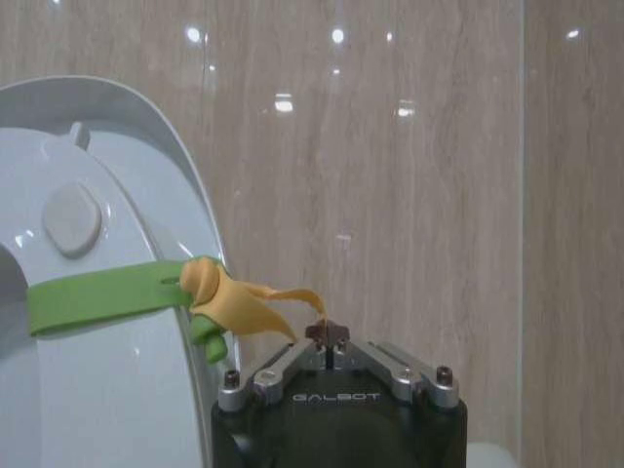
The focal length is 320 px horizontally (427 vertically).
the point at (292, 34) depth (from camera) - 17.8 in
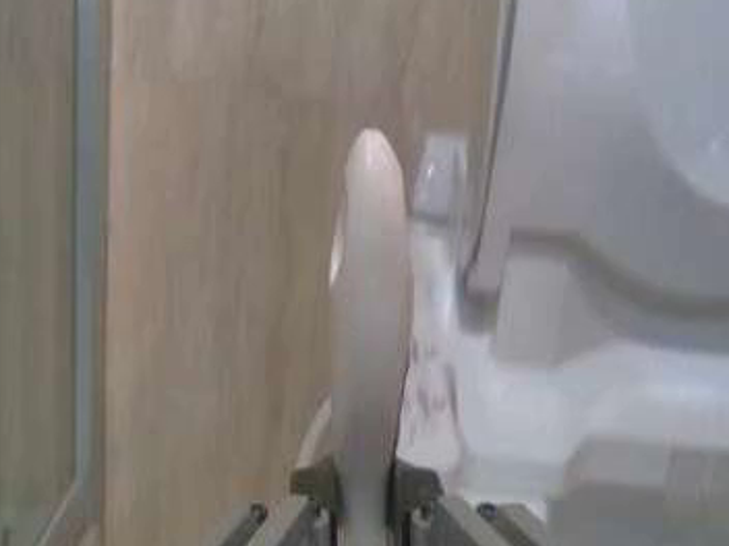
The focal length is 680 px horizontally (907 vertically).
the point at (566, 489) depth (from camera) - 21.0 in
